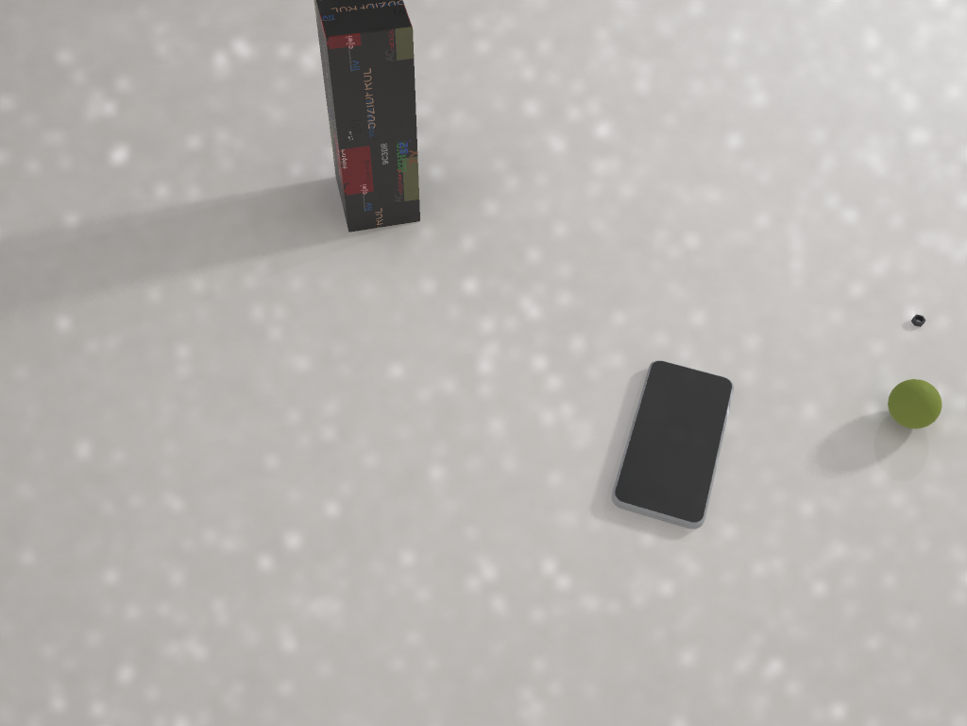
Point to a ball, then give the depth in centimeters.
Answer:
[914, 404], 77.1 centimeters

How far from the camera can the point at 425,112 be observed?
104.4 cm

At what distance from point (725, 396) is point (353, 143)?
1.249 feet

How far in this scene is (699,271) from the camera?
90.4cm

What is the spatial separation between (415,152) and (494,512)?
0.33 metres

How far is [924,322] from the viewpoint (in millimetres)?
867

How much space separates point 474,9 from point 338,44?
44.3cm

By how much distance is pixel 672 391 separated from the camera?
0.81 meters

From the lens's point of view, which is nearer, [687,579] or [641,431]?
[687,579]

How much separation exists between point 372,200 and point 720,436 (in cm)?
37.7

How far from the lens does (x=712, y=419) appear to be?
2.592ft

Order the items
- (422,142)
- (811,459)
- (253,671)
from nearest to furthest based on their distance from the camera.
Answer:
(253,671), (811,459), (422,142)

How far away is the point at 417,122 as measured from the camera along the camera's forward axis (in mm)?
1032

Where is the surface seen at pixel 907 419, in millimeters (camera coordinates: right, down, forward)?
(335, 44, 777)

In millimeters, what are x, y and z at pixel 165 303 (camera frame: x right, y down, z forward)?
(-280, -52, 866)

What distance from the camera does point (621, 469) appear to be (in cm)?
75.8

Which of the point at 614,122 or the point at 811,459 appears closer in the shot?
the point at 811,459

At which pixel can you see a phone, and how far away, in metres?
(674, 444), 0.774 metres

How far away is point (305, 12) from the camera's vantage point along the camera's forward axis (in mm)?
1156
